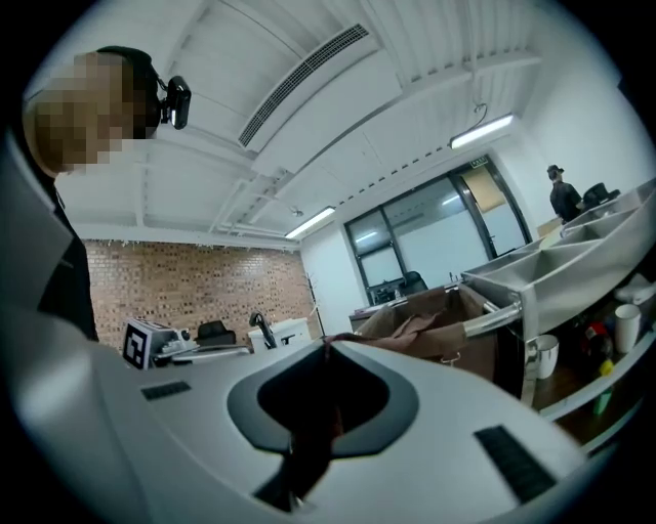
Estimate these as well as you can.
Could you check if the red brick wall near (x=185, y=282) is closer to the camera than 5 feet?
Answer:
no
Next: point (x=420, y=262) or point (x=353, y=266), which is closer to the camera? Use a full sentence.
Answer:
Of point (x=353, y=266) and point (x=420, y=262), the one nearer the lens is point (x=420, y=262).
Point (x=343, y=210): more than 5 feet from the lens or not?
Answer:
yes
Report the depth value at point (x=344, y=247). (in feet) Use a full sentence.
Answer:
Measured from the camera, point (x=344, y=247) is 11.6 feet away.
